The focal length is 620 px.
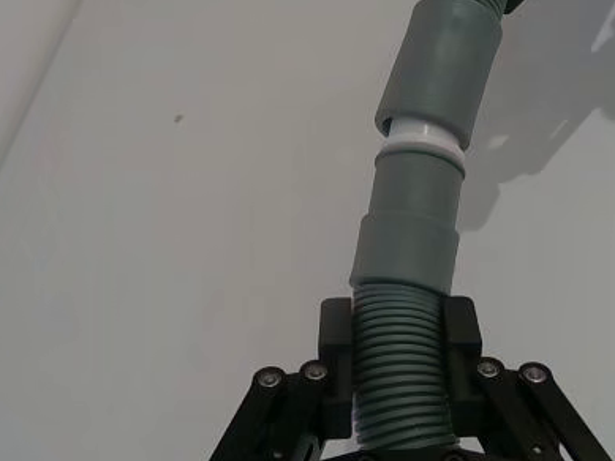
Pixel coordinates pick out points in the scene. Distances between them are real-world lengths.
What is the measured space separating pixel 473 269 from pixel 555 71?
9.5cm

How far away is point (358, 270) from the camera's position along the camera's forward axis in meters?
0.161

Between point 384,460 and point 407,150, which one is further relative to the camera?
point 407,150

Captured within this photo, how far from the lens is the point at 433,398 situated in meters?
0.143

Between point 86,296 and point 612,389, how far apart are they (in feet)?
0.818

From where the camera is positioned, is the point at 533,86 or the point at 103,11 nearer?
the point at 533,86

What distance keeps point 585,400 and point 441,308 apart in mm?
76

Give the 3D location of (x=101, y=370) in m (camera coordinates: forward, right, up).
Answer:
(0.298, -0.095, -0.065)

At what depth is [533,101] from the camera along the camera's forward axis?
0.832 ft

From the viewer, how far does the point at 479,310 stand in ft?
0.738

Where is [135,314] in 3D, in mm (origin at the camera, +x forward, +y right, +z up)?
(305, -81, -40)

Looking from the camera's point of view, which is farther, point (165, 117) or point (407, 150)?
point (165, 117)

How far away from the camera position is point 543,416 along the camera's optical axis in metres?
0.130

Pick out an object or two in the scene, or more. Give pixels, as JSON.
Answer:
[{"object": "white ring", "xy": [422, 138]}]

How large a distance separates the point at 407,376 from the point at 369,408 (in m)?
0.012

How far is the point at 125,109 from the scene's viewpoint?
382mm

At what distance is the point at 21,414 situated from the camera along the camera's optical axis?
30.6 centimetres

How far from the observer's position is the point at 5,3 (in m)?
0.427
